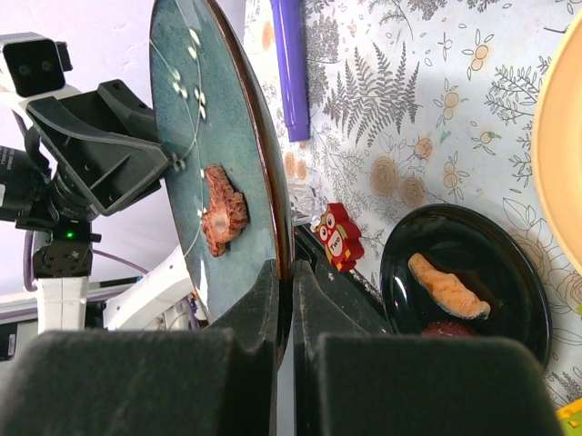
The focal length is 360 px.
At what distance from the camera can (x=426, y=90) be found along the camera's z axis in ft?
0.95

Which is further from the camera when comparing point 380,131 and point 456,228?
point 380,131

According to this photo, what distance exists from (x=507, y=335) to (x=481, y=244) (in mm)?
62

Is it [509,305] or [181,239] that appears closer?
[509,305]

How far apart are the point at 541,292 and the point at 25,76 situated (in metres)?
0.40

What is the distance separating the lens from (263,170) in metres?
0.11

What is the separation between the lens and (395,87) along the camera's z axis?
0.32 metres

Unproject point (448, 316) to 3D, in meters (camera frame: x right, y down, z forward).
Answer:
(0.124, 0.074, 0.279)

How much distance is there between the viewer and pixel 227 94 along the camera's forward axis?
170 millimetres

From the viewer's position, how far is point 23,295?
733mm

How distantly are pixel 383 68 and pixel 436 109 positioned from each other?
0.08 m

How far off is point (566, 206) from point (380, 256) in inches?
7.51

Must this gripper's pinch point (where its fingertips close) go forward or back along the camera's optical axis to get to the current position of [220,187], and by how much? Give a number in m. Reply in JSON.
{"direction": "forward", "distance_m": 0.043}

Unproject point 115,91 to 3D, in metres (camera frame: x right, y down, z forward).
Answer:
(-0.152, -0.113, 0.307)

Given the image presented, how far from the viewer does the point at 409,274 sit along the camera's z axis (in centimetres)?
31.6

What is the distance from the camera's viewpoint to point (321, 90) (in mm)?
436

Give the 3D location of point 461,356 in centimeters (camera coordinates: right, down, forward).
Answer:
(1.5, 1.2, 3.2)

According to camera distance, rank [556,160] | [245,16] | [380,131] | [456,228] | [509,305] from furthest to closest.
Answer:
[245,16] > [380,131] > [456,228] > [509,305] > [556,160]

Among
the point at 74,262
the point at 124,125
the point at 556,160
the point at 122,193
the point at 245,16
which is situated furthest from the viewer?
the point at 245,16

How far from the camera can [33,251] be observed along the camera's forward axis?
0.38 meters

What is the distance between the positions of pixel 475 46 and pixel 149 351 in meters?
0.29

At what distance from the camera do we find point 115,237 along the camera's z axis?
0.79m

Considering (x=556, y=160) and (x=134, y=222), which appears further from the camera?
(x=134, y=222)

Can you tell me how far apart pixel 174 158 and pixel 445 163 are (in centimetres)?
21.1

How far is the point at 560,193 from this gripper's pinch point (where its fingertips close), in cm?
15.2

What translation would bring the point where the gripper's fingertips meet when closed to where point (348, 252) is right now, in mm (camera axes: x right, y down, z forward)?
(63, 13, 233)

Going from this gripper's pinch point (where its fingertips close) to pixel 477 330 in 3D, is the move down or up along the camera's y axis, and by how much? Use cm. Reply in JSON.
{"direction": "down", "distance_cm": 5.9}
